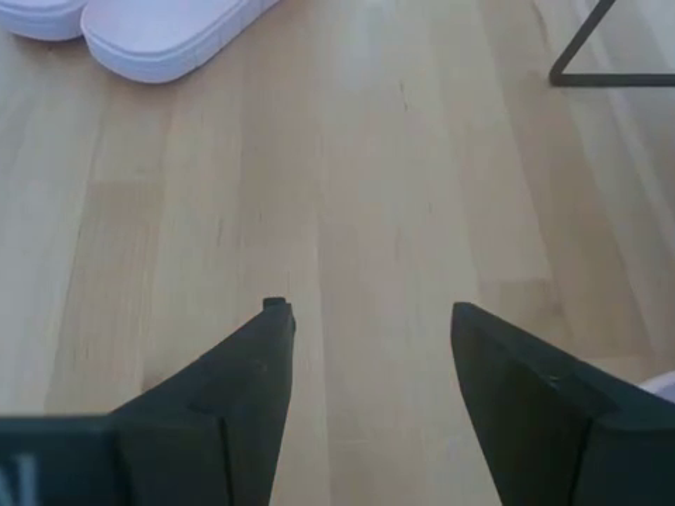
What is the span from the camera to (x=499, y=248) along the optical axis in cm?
27.8

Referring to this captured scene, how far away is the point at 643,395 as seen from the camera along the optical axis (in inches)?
2.59

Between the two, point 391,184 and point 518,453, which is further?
point 391,184

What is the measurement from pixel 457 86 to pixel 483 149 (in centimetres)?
5.7

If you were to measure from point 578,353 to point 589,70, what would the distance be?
220 millimetres

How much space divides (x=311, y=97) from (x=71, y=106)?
163mm

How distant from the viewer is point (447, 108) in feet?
1.053

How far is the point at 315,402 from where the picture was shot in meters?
0.236

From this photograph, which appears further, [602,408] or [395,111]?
[395,111]

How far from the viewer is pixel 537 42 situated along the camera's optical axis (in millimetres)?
354

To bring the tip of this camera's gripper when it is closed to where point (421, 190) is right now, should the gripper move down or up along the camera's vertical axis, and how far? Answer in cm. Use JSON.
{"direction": "up", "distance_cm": 5.8}

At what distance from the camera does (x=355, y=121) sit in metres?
0.312

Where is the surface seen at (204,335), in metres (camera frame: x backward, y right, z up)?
(-0.246, -0.072, -0.044)

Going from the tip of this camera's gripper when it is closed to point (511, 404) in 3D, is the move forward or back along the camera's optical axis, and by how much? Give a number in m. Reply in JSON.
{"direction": "back", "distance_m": 0.030}

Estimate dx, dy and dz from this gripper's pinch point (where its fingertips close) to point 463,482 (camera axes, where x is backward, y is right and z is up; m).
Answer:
(-0.115, 0.052, -0.095)

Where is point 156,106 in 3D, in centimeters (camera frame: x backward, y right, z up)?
(-30.9, -12.3, 10.0)

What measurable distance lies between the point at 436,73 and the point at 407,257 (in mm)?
152

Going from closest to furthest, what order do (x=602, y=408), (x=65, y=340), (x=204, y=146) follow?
(x=602, y=408)
(x=65, y=340)
(x=204, y=146)

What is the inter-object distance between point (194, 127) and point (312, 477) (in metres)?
0.226

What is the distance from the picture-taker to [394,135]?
309mm

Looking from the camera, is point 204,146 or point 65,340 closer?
point 65,340

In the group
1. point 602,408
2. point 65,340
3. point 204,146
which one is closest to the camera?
point 602,408

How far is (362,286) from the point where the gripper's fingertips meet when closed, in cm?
15.4

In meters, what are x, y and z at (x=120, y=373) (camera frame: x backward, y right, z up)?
(-0.236, -0.113, -0.062)

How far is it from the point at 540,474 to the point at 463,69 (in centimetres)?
32.3

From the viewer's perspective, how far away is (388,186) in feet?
0.957

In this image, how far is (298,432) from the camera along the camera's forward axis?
230 millimetres
